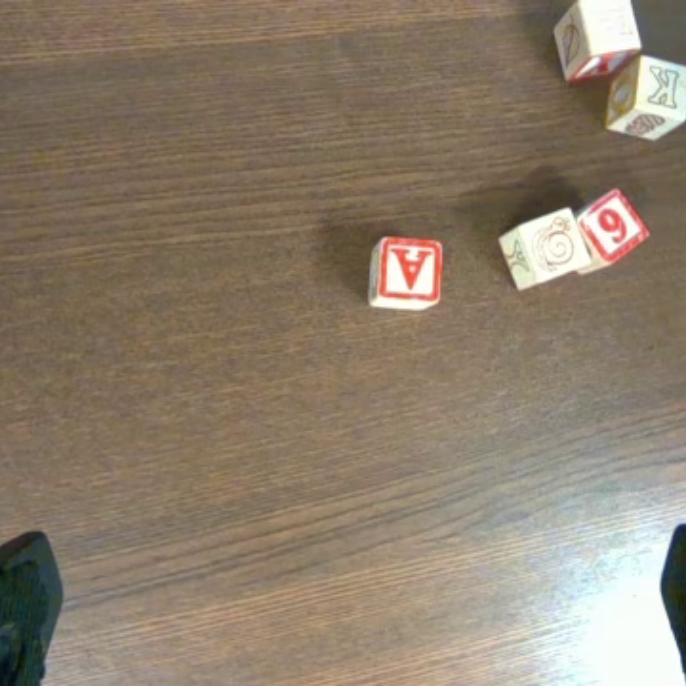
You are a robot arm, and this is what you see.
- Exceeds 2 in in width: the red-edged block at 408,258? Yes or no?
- no
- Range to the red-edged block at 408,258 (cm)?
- 29.5 cm
